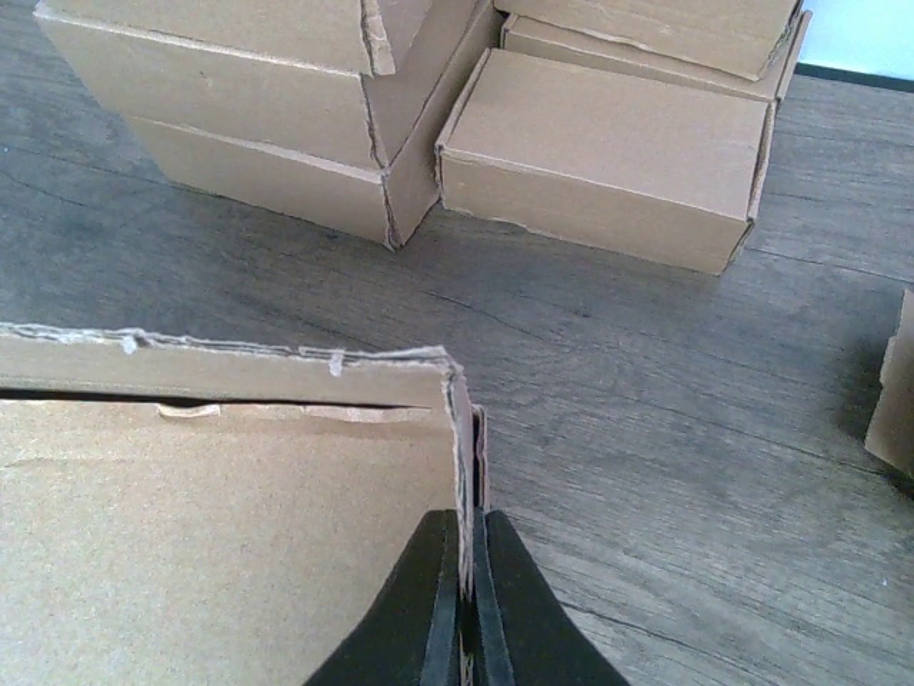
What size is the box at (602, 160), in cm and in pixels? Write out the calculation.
Real size ~ 18.0 cm
Edge pixels: (445, 129), (760, 192)
Size in the image = sqrt((760 - 445)**2 + (192 - 129)**2) = 321 px
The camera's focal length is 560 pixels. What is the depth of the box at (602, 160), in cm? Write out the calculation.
Depth = focal length * real size / size in the image = 560 * 18.0 / 321 = 31.4 cm
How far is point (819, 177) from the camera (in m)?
0.368
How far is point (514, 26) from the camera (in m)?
0.373
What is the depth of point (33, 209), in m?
0.390
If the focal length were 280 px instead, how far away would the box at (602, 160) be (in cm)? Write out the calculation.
Depth = focal length * real size / size in the image = 280 * 18.0 / 321 = 15.7 cm
